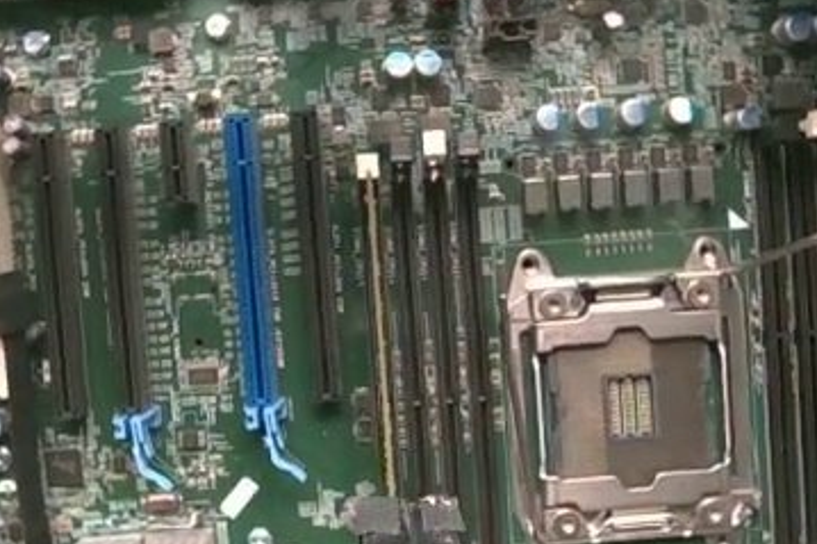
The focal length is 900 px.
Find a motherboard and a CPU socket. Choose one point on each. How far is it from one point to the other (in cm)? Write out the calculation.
Motherboard: at (378, 228), depth ≈ 28.3 cm
CPU socket: at (626, 365), depth ≈ 28.1 cm
Difference in the image plane ≈ 8.9 cm
Depth difference = 28.3 - 28.1 = 0.2 cm
Distance = sqrt(difference in the image plane^2 + depth difference^2) = sqrt(8.9^2 + 0.2^2) = 8.9 cm
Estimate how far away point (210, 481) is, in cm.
28.8
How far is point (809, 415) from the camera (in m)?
0.281
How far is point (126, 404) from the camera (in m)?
0.278
